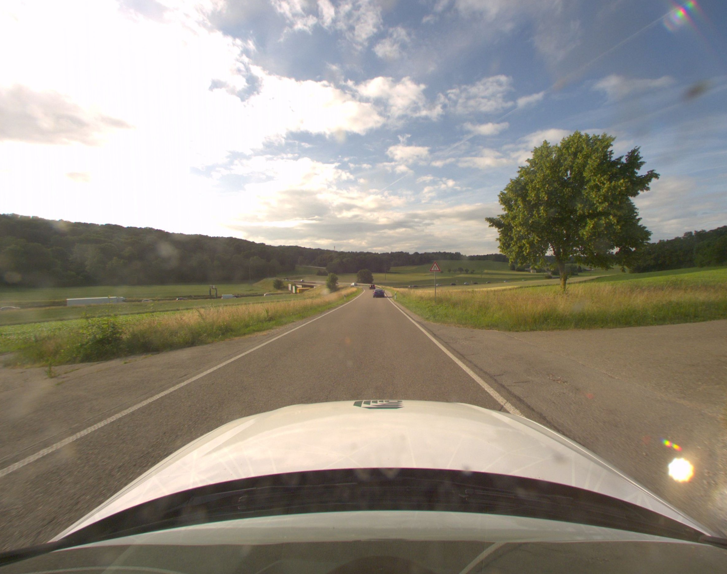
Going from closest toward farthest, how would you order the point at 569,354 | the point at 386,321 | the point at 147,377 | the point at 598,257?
the point at 147,377 → the point at 569,354 → the point at 386,321 → the point at 598,257

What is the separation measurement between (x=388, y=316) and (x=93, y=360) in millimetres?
11866

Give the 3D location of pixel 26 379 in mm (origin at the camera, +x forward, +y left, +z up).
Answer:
(7363, 7971, -2161)

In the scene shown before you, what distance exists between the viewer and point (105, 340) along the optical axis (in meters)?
9.81

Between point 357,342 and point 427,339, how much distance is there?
207 cm

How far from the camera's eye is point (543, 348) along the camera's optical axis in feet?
23.4

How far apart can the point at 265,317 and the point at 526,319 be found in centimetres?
1172

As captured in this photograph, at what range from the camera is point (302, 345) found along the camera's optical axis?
8.39 meters

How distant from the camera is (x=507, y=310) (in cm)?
1103

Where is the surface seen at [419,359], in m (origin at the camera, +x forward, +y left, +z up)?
(6.20, -1.17, -1.52)

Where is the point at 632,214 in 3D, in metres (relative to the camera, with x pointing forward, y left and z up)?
(16.11, -14.98, 4.01)

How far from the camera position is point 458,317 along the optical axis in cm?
1295

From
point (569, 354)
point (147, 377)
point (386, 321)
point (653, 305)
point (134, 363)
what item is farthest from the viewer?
point (386, 321)

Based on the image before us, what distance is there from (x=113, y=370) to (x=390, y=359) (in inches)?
251

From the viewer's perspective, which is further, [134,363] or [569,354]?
[134,363]

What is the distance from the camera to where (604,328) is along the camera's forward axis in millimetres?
9004

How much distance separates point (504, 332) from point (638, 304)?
508cm

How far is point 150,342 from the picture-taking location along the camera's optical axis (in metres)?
9.85

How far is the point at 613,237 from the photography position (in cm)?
1451

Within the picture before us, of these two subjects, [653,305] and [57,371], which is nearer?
[57,371]

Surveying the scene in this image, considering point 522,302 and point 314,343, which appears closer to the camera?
point 314,343

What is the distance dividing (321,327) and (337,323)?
1.28 metres

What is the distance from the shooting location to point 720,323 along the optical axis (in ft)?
26.3
